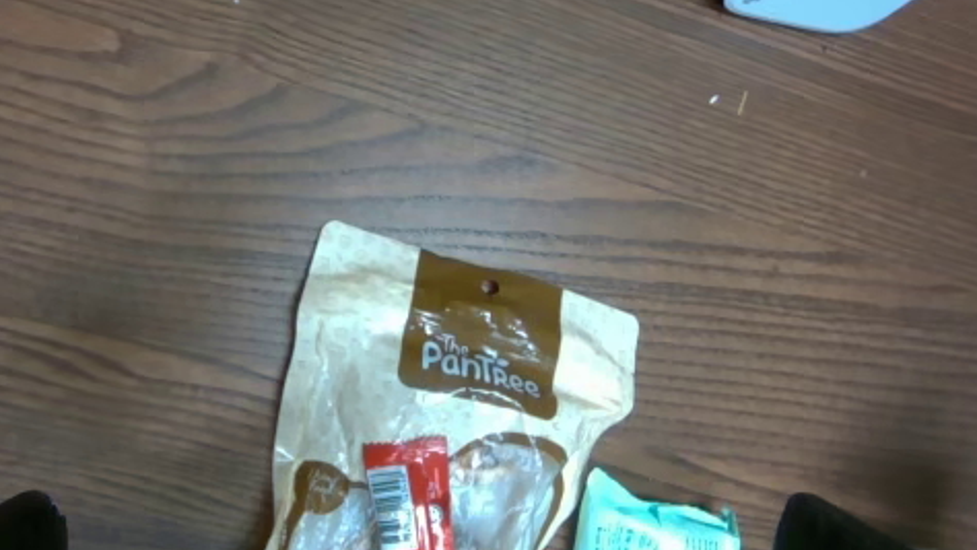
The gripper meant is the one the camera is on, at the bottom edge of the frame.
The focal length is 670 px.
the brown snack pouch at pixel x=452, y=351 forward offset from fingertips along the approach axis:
0.164 metres
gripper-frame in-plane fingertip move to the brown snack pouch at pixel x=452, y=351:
right: 0.017 metres; down: 0.068 metres
